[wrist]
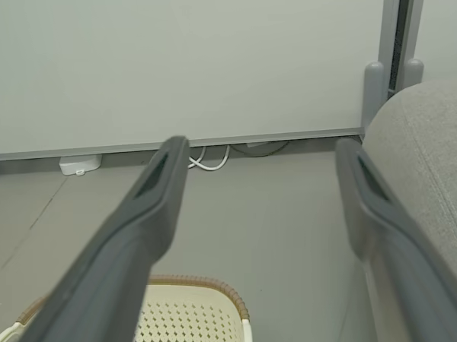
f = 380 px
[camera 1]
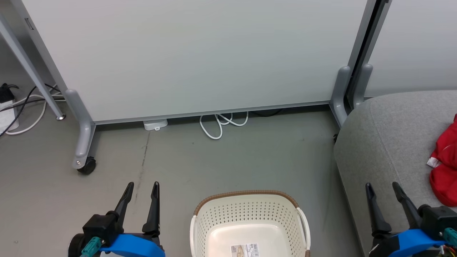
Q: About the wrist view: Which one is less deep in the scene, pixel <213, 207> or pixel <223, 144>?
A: Pixel <213, 207>.
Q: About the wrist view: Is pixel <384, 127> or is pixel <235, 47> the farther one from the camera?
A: Pixel <235, 47>.
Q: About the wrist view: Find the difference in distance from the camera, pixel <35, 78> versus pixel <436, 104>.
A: Approx. 405 mm.
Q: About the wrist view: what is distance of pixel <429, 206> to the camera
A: Approx. 321 mm.
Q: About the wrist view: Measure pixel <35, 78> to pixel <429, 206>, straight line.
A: Approx. 794 mm.
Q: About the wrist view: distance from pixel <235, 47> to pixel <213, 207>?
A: Approx. 341 mm.
